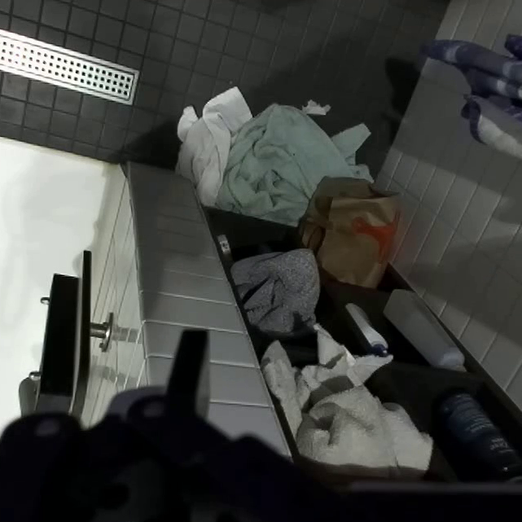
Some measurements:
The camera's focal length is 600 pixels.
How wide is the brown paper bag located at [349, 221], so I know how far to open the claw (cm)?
20.6 centimeters
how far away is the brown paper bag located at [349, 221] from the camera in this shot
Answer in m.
1.216 meters
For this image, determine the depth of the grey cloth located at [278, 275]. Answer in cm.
104.4 centimeters
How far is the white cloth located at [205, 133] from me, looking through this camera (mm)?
1317 millimeters
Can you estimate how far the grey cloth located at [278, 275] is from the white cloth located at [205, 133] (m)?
0.450 meters
